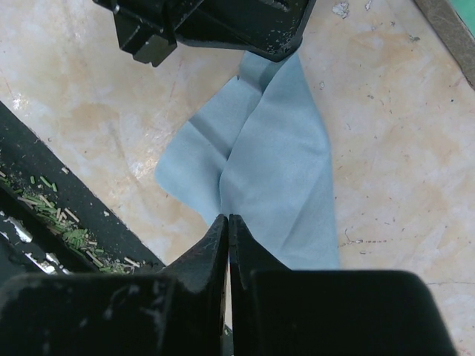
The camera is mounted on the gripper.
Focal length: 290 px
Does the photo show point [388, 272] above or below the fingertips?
Below
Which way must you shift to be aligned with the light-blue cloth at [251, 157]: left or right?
Right
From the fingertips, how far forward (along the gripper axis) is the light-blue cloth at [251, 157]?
~3.1 cm
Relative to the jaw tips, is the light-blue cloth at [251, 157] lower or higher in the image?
Higher
